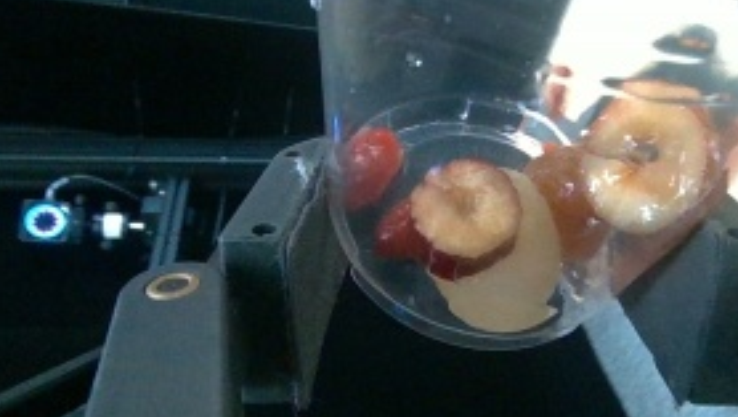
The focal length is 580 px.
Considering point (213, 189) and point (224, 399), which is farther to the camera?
point (213, 189)

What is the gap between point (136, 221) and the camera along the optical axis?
108.4cm

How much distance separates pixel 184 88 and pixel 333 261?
3.981ft

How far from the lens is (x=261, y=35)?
4.114 ft

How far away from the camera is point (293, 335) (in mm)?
83

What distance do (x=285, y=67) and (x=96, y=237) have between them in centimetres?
50.7

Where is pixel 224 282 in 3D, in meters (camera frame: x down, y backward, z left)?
(0.009, -0.076, 0.018)

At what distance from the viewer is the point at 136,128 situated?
1.206m

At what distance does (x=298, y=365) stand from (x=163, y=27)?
1241 millimetres

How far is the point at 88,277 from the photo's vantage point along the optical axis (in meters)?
1.065

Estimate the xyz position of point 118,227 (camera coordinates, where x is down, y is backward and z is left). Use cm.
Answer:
(3.1, -107.1, 44.2)

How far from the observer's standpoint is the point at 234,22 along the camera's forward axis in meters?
1.224

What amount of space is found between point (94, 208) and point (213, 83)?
350 millimetres

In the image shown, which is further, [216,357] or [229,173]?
[229,173]

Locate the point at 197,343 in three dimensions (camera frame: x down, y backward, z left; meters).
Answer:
(0.014, -0.065, 0.018)

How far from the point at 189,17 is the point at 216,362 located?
4.134 feet

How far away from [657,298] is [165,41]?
1249mm

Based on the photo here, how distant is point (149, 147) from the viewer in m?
1.127

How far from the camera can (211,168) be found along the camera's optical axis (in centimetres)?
112.9

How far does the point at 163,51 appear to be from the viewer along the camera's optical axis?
1.198 m
